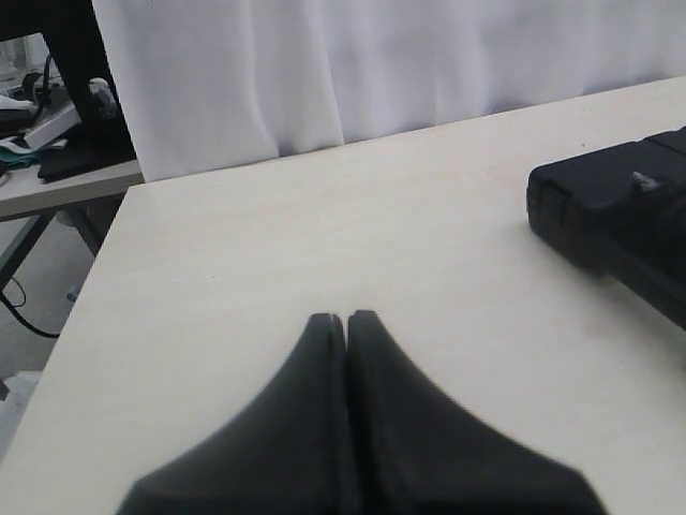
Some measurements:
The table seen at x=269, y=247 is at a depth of 51 centimeters.
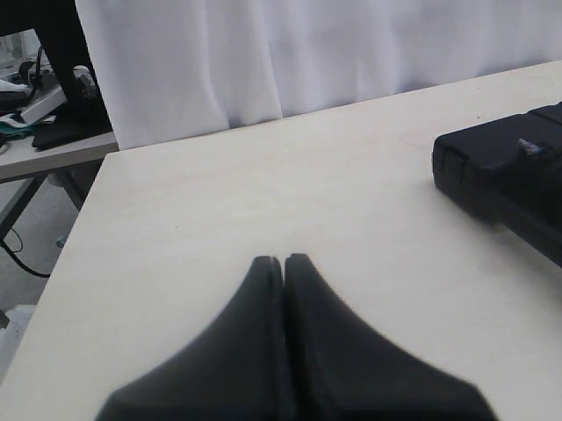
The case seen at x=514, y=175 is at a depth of 37 centimeters.
